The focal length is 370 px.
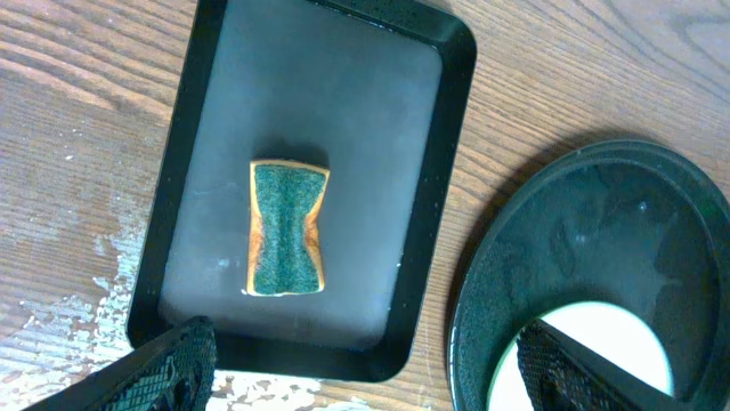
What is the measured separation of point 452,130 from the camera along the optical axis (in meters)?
0.287

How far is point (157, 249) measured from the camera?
0.789 ft

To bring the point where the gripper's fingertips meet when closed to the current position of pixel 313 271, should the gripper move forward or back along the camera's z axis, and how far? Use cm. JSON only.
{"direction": "forward", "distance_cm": 16.4}

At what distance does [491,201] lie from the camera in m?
0.329

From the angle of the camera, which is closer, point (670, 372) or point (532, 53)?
point (532, 53)

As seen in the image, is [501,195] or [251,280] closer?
[251,280]

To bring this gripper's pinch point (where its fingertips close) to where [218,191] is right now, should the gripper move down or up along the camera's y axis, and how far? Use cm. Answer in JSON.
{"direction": "up", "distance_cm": 4.4}

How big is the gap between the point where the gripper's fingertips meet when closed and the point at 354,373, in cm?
19.8

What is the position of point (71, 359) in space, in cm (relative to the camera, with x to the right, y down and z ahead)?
(-20.1, 10.3, 24.8)

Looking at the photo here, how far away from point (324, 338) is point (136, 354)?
23.8 cm

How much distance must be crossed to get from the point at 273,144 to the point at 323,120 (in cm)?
4.2

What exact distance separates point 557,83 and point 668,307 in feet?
0.882

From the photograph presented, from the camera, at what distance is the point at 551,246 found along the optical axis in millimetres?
344

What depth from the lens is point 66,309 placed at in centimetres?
24.5

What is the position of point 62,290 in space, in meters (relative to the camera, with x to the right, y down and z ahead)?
(-0.204, 0.056, 0.244)

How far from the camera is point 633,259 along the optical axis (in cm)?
37.2

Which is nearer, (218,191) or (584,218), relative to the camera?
(218,191)

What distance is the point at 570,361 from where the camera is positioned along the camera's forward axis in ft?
0.239

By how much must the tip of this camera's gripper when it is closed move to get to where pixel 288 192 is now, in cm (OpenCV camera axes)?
(-5.3, -4.3, 15.4)

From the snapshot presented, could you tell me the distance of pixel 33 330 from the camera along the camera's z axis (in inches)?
9.49

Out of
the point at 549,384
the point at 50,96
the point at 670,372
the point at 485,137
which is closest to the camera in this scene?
the point at 549,384

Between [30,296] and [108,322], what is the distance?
0.049 meters

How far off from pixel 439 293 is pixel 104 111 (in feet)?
0.937

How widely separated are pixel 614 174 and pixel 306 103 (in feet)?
0.983

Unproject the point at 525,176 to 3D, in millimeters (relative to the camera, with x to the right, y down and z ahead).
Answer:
(142, -27, 338)

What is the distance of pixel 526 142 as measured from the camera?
335 mm

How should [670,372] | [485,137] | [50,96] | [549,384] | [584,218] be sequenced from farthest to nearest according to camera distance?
[670,372] → [584,218] → [485,137] → [50,96] → [549,384]
